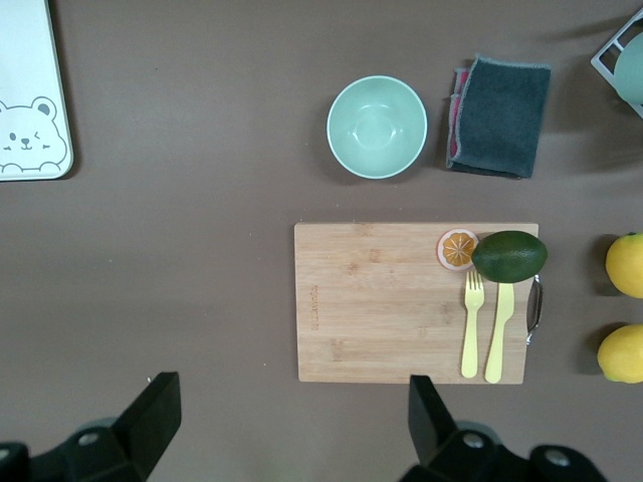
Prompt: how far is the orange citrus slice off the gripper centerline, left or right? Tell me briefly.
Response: Approximately 19.3 cm right.

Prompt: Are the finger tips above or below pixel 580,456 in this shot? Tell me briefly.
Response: The finger tips appear above pixel 580,456 in the shot.

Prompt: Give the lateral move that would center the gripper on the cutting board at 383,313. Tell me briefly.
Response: About 9.9 cm right, I think.

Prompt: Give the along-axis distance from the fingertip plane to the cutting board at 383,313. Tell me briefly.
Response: Estimated 38.1 cm.

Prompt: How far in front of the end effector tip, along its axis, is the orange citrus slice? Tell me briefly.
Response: Still 36.2 cm.

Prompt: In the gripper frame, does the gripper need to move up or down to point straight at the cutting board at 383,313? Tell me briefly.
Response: It's down in the gripper's frame.

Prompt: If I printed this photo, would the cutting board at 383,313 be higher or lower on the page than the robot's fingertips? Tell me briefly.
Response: The cutting board at 383,313 is higher in the photo.

